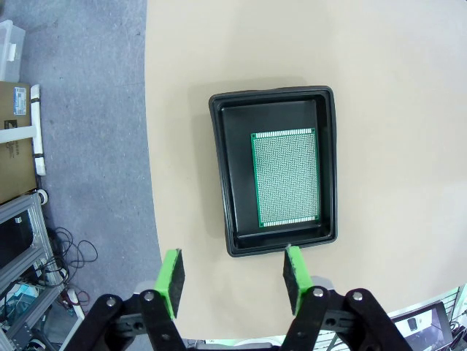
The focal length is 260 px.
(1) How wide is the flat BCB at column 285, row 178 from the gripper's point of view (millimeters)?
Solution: about 82 mm
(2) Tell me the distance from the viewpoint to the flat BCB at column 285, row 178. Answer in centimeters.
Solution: about 31.9 cm
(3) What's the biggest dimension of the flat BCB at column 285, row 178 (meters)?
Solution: about 0.120 m
